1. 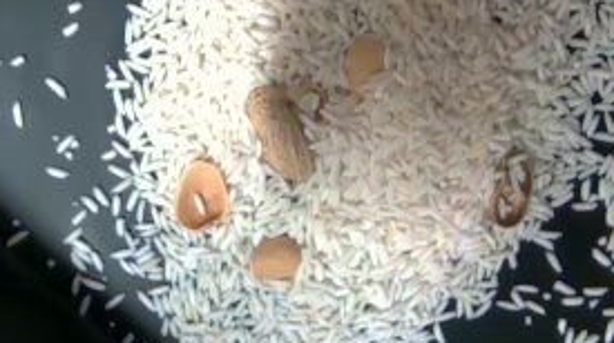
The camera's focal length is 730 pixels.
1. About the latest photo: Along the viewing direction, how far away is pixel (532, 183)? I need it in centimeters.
20.2 cm.
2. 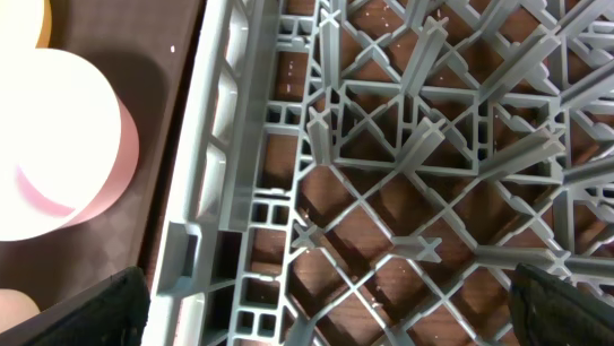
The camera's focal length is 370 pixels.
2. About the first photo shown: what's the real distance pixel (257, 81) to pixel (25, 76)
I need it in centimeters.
6.1 cm.
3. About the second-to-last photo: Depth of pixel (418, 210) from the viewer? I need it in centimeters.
19.8 cm.
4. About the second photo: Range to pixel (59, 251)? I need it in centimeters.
26.1 cm.
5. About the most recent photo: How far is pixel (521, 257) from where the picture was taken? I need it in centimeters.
17.3 cm.
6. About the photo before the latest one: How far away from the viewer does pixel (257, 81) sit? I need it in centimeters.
18.7 cm.
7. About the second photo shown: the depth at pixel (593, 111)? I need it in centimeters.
23.7 cm.
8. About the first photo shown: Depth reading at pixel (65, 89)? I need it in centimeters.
18.7 cm.
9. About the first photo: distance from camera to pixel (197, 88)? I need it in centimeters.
18.6 cm.
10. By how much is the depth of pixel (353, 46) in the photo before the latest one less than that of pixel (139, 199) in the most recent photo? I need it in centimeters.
7.6 cm.
